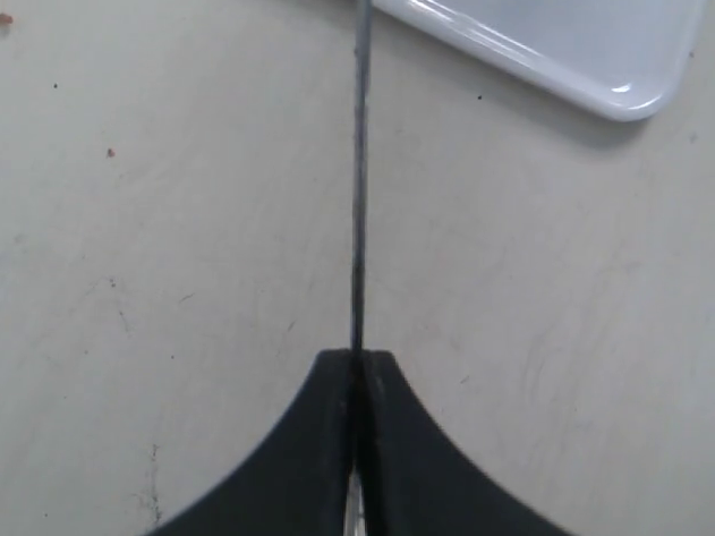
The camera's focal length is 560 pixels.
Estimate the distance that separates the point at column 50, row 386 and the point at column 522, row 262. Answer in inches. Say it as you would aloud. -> eight inches
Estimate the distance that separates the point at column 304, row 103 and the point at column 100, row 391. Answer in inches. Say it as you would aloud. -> six inches
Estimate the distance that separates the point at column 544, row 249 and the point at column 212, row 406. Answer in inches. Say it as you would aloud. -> seven inches
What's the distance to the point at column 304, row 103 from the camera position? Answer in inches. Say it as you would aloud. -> ten inches
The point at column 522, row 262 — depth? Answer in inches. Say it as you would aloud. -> ten inches
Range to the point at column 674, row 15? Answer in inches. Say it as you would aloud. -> eleven inches
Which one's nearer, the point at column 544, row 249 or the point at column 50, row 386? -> the point at column 50, row 386
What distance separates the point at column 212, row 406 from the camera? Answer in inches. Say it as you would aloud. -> nine inches
